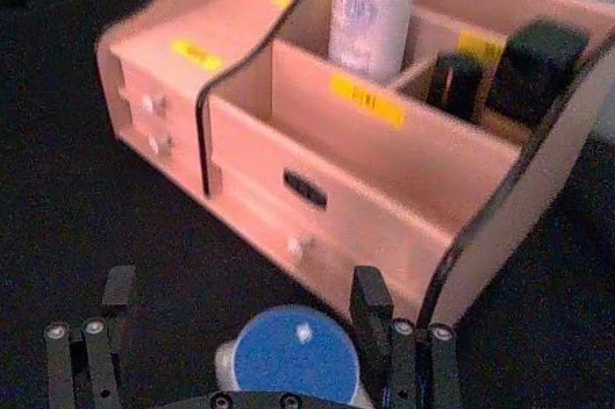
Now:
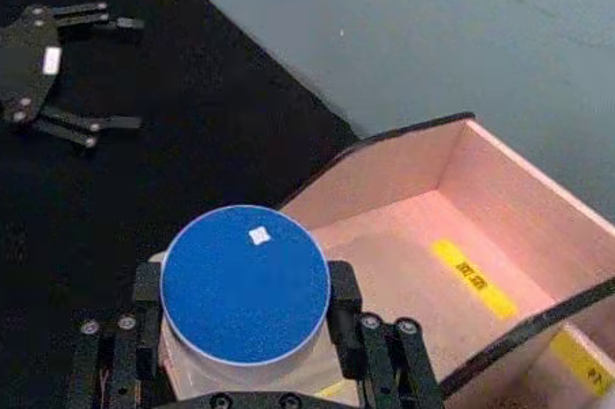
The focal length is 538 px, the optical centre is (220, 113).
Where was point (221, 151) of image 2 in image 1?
hidden
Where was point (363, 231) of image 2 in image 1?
[226, 5]
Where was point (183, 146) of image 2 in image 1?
[91, 28]
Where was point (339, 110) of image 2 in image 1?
out of view
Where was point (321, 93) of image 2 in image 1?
out of view
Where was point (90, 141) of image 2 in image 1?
out of view
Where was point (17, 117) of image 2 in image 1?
out of view
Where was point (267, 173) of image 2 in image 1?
hidden
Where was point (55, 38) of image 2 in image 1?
out of view
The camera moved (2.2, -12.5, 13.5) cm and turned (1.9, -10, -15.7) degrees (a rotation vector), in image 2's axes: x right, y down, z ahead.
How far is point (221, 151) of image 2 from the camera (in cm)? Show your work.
Same point in image 1: hidden, so can't triangulate
Depth by eye ≈ 47.8 cm
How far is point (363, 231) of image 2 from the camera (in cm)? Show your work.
Same point in image 1: (226, 5)
Lens distortion: small
Corrected for the turn = (226, 5) rotated by (-1.9, 10, 15.7) degrees = (347, 40)
Shift in y = 40 − 231 = -191 px
Pixels from centre = 40 − 113 = -73 px
Depth = (focal length × move down − pixels from centre × move ahead) ÷ shift = (538 × (-12.5) − (-73) × 13.5) ÷ (-191) = (-6725 − (-985.5)) ÷ (-191) = -5739.5 ÷ (-191) = 30.0 cm
